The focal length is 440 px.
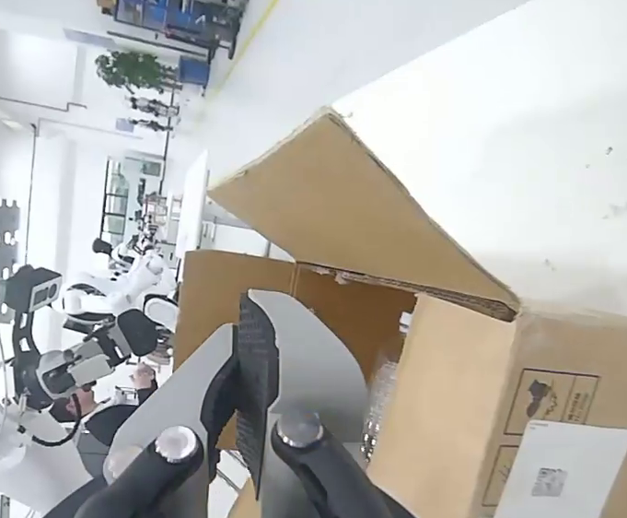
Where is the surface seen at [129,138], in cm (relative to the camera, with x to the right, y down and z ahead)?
(-292.1, -188.0, 690.4)

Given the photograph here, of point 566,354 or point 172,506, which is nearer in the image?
point 172,506

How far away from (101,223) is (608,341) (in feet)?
23.94

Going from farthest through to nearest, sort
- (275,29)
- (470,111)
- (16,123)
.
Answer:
(16,123)
(275,29)
(470,111)

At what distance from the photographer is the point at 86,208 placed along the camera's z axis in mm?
6746

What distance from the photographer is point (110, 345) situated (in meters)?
0.48

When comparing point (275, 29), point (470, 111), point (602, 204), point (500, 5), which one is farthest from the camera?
point (275, 29)

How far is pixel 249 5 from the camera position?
4850mm

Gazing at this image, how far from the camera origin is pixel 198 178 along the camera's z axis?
228.8 cm

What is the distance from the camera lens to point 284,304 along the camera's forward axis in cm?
11.6

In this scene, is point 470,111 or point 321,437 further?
point 470,111

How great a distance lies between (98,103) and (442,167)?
7385 mm

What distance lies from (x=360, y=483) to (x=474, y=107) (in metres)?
0.50

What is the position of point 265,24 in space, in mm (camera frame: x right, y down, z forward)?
(-437, -1979, 4029)

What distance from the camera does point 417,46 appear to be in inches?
69.57

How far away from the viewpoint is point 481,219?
470 millimetres

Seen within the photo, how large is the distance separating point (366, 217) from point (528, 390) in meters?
0.11

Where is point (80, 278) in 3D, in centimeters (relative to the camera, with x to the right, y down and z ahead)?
(-123.2, 9.7, 218.1)

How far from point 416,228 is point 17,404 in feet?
1.51

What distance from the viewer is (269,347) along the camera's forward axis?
10.3 centimetres

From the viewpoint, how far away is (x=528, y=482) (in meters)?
0.21

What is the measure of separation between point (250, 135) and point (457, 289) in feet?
12.97

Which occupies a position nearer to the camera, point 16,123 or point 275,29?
point 275,29
